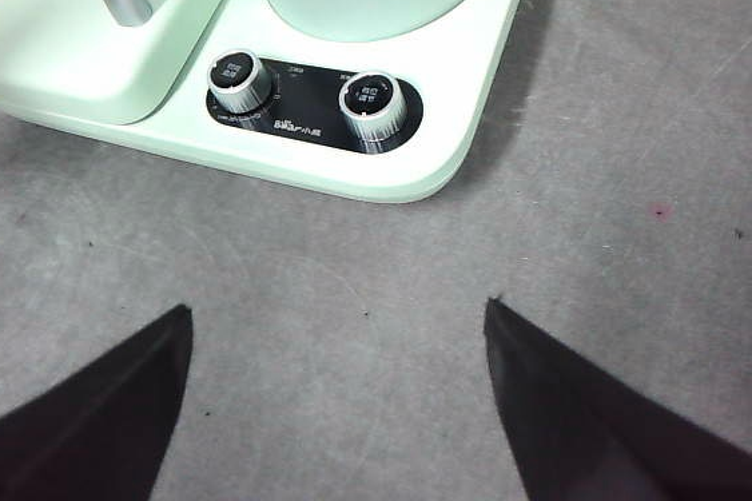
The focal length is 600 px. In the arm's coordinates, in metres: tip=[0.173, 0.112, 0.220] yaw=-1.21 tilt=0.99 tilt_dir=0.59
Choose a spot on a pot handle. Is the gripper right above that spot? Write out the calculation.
Pot handle: pixel (127, 3)
Going straight down, the gripper lands at: (472, 467)
Gap right in the image ≈ -0.157 m
Gap up in the image ≈ 0.237 m
Image right, in the arm's axes = (cos(yaw), sin(yaw)) = (cos(-1.21), sin(-1.21)) = (0.353, -0.936)
Image up, in the arm's axes = (-sin(yaw), cos(yaw)) = (0.936, 0.353)
Move = gap right · image right + gap up · image up = -0.157 · (0.353, -0.936) + 0.237 · (0.936, 0.353) = (0.166, 0.231) m
Target = tip + move = (0.173, 0.112) + (0.166, 0.231) = (0.339, 0.343) m
Length of the move = √(0.166² + 0.231²) = 0.284 m
Lined up (within 0.02 m)? 0.284 ≥ 0.02, so no
